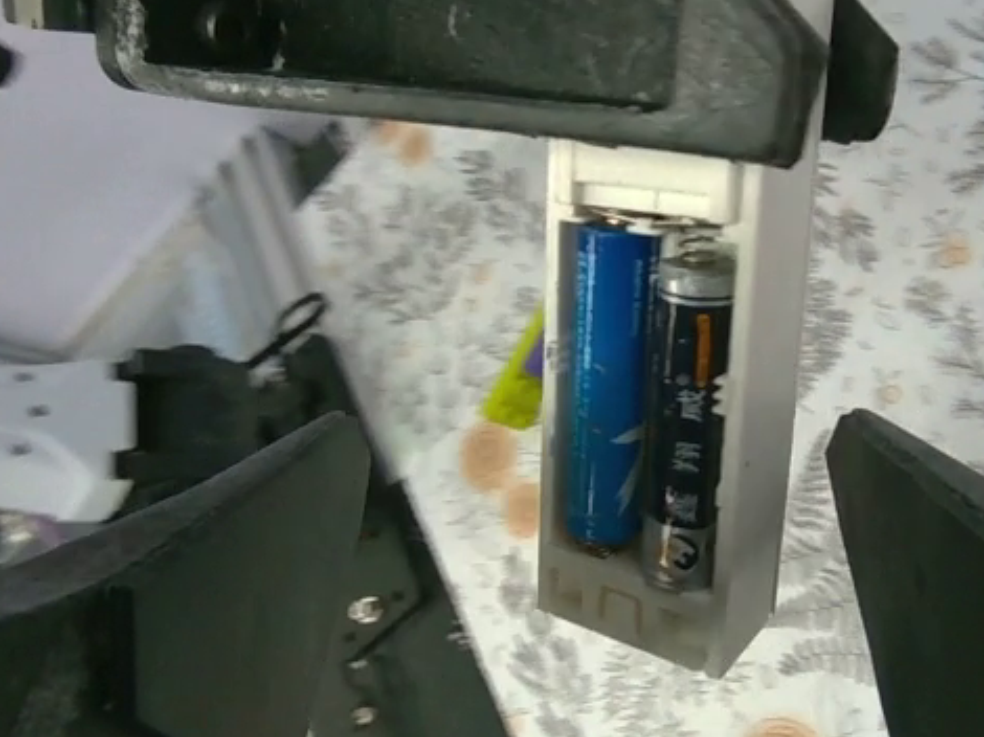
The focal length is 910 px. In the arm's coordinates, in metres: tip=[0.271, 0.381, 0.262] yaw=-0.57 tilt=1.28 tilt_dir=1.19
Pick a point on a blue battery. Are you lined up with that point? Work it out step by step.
Blue battery: pixel (614, 252)
Spot straight below the gripper: (939, 559)
Error right in the image ~ 0.025 m (as if seen from straight overhead; perspective puts the point's pixel left of the landing spot)
Error up in the image ~ 0.013 m
Image right, in the arm's axes = (cos(yaw), sin(yaw)) = (cos(-0.57), sin(-0.57)) = (0.842, -0.540)
Image up, in the arm's axes = (-sin(yaw), cos(yaw)) = (0.540, 0.842)
Move = error right * image right + error up * image up = 0.025 * (0.842, -0.540) + 0.013 * (0.540, 0.842) = (0.028, -0.003) m
Target = tip + move = (0.271, 0.381) + (0.028, -0.003) = (0.299, 0.378) m
Distance to move = sqrt(0.028**2 + (-0.003)**2) = 0.028 m
Lined up (within 0.02 m)? 0.028 >= 0.02, so no
